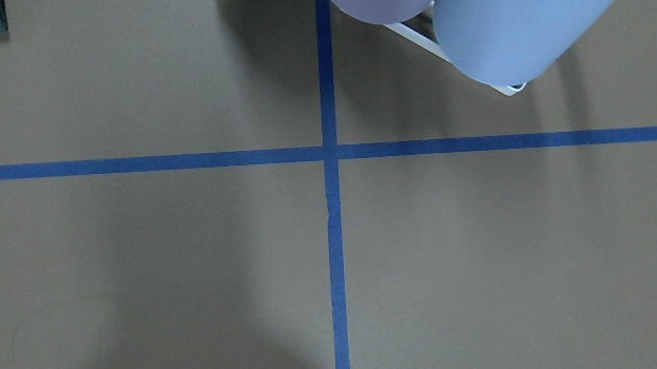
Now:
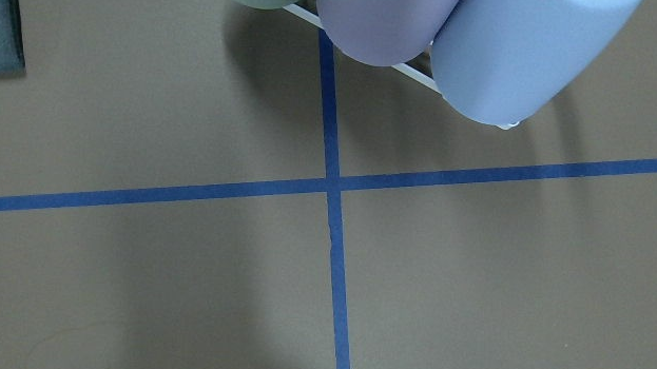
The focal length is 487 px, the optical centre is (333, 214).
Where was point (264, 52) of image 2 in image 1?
[257, 14]
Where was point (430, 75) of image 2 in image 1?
[432, 37]
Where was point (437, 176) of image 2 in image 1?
[438, 144]
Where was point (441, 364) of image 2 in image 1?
[441, 338]
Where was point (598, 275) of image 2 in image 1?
[604, 247]
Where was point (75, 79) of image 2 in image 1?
[60, 43]
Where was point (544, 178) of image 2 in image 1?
[549, 147]
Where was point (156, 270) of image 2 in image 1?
[147, 242]
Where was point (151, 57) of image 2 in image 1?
[139, 19]
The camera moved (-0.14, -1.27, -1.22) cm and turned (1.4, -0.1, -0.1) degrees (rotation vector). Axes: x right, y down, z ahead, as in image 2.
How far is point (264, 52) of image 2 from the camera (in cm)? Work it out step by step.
In image 1: (257, 14)
Lens distortion: small
Corrected for the turn = (257, 14) rotated by (-1.4, 0.1, 0.1) degrees = (259, 28)
Parallax in y = 28 - 52 = -24 px
Pixels from centre = 28 - 214 = -186 px
Depth = (focal length · move down - pixels from centre · move ahead) / parallax = (487 · (-1.27) - (-186) · (-1.22)) / (-24) = (-618.49 - 226.92) / (-24) = -845.41 / (-24) = 35.2 cm
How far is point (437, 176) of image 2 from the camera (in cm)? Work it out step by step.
In image 1: (438, 144)
Lens distortion: small
Corrected for the turn = (438, 144) rotated by (-1.4, 0.1, 0.1) degrees = (439, 156)
Parallax in y = 156 - 176 = -20 px
Pixels from centre = 156 - 214 = -58 px
Depth = (focal length · move down - pixels from centre · move ahead) / parallax = (487 · (-1.27) - (-58) · (-1.22)) / (-20) = (-618.49 - 70.76) / (-20) = -689.25 / (-20) = 34.5 cm
